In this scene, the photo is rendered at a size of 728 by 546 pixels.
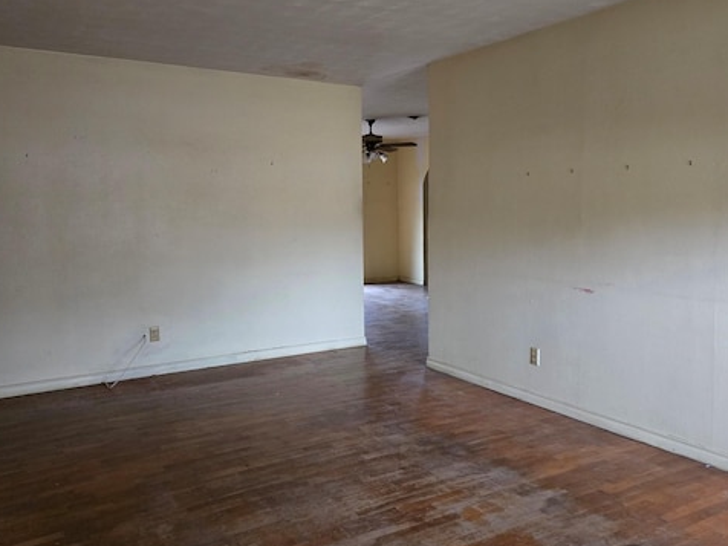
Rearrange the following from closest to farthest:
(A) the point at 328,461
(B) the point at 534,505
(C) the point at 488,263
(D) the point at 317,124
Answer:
(B) the point at 534,505
(A) the point at 328,461
(C) the point at 488,263
(D) the point at 317,124

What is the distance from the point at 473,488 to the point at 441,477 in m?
0.18

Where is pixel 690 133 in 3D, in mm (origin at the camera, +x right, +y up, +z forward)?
(1652, 705, 3022)

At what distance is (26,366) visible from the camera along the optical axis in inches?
171

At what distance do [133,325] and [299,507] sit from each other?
2.55 m

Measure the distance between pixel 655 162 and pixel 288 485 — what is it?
2508 millimetres

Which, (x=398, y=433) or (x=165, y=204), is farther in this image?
(x=165, y=204)

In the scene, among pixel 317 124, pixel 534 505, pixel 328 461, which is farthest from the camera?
pixel 317 124

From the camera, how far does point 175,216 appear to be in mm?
4764

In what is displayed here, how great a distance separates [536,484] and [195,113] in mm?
3632

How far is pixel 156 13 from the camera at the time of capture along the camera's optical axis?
11.0 ft

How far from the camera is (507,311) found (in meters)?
4.21

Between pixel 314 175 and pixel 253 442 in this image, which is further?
pixel 314 175

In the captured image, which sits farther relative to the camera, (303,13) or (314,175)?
(314,175)

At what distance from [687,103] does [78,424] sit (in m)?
3.90

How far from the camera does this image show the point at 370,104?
646cm

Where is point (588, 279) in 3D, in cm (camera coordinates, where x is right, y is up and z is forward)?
(134, -3, 362)

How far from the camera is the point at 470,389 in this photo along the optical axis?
4390 mm

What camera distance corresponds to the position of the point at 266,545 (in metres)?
2.41

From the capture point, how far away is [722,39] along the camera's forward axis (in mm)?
2855

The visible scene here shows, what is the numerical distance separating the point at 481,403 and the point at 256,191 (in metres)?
2.51

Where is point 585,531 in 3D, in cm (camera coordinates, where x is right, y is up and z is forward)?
(89, -104, 246)

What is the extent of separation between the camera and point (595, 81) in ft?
11.4
